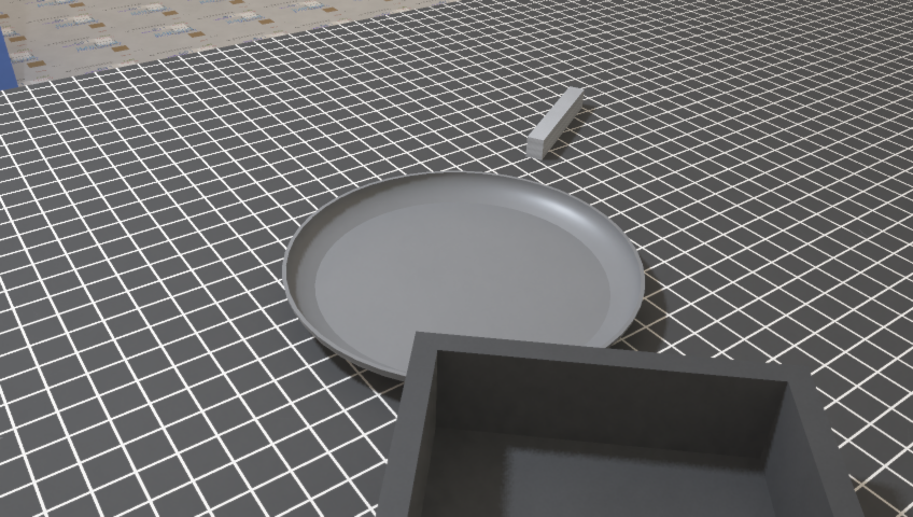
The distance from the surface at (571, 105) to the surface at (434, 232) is 5.3 inches.
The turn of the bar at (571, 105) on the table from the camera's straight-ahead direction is 23 deg.
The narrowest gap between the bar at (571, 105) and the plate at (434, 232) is 1.7 inches.
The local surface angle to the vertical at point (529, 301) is 90 deg.
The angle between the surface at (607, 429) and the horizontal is 90 deg.
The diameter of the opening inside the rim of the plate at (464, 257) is 5.3 inches.
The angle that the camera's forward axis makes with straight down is 55 deg.
